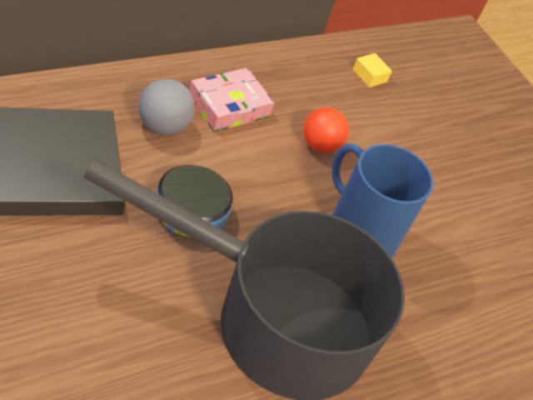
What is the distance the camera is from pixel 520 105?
4.191ft

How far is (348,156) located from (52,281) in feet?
1.374

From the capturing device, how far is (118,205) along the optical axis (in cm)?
94.9

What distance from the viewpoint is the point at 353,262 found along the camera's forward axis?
0.937 m

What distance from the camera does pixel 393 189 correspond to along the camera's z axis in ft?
3.364

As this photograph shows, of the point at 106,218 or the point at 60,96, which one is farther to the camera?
the point at 60,96

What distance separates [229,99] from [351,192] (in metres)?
0.222

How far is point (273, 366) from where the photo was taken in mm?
833

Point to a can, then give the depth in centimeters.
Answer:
(197, 193), 96.5 centimeters

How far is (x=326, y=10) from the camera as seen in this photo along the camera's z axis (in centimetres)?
175.2

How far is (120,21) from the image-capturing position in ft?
5.007

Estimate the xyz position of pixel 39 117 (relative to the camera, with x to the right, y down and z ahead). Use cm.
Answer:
(-25.9, -9.4, 99.5)

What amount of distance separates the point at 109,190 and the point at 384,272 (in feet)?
0.959

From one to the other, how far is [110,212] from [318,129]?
27.9 cm

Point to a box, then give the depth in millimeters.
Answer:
(231, 99), 1090 millimeters

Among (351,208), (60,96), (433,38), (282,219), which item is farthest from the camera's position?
(433,38)

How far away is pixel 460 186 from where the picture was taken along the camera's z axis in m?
1.131

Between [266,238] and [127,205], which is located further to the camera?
[127,205]

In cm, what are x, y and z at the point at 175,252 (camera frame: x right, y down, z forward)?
(-9.9, 5.7, 95.0)
